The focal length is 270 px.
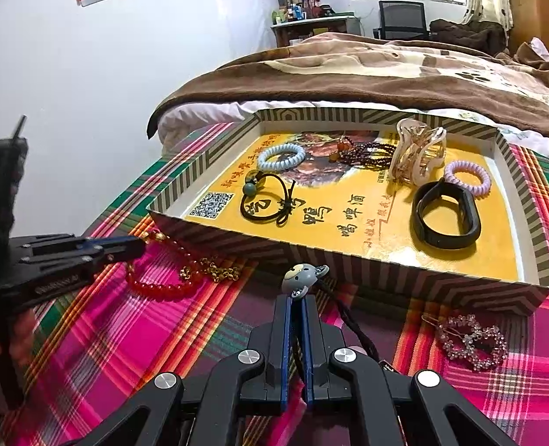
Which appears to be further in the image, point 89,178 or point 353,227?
point 89,178

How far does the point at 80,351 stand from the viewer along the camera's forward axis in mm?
169

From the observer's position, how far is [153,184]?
35.0 centimetres

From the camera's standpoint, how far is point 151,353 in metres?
0.160

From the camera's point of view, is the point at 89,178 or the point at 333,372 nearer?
the point at 333,372

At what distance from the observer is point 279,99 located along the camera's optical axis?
629 mm

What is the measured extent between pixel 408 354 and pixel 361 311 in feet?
0.134

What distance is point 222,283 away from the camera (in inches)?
7.70

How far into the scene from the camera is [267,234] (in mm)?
218

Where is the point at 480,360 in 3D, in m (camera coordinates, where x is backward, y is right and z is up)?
(-0.102, 0.114, -0.076)

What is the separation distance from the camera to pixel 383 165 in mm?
250

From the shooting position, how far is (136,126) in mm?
1279

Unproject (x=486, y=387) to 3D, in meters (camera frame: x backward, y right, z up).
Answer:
(-0.091, 0.116, -0.090)

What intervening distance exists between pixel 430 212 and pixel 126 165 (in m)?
1.468

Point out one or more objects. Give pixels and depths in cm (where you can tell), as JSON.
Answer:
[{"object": "bracelet", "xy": [159, 290]}, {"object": "blue coil tie", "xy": [280, 157]}, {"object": "grey bear charm", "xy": [301, 277], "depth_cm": 12.2}, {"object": "purple coil tie", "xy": [467, 177]}, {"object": "teal bead", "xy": [250, 189], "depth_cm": 25.4}, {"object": "rhinestone clip", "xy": [473, 342], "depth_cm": 10.7}]

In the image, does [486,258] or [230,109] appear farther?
[230,109]

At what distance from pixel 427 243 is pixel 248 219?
150 mm

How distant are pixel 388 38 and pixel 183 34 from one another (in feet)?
5.815
